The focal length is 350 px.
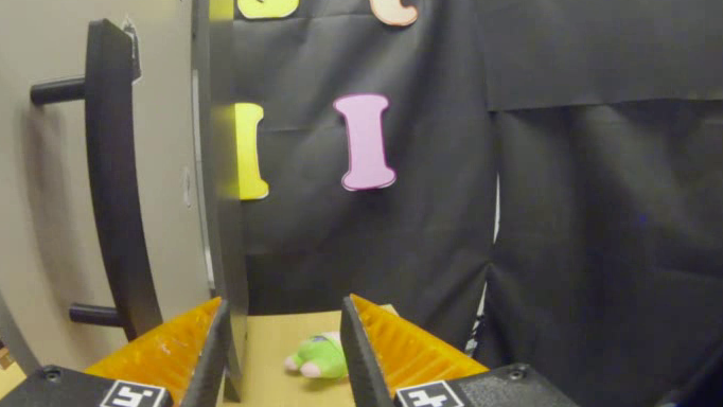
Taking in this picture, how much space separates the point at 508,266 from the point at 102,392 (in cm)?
110.0

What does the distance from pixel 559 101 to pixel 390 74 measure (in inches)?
18.86

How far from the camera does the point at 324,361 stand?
552mm

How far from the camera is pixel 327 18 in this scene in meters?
0.839

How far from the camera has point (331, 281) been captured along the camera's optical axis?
102.1cm

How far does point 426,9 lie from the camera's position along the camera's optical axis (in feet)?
2.855

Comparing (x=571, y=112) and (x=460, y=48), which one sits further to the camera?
(x=460, y=48)

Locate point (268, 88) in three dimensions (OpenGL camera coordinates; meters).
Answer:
(-0.246, 0.359, -0.857)

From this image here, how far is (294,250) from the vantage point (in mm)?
974

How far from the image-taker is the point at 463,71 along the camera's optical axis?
3.041 ft

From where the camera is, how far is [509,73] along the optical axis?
2.732 ft

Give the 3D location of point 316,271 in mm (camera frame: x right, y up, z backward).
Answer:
(-129, -236, -1004)

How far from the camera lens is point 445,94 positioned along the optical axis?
93.8 cm

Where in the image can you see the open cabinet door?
[69,129]

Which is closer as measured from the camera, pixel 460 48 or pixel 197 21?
pixel 197 21

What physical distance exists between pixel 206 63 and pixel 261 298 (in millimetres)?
845

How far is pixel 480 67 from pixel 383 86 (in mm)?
330

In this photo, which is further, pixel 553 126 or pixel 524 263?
pixel 524 263
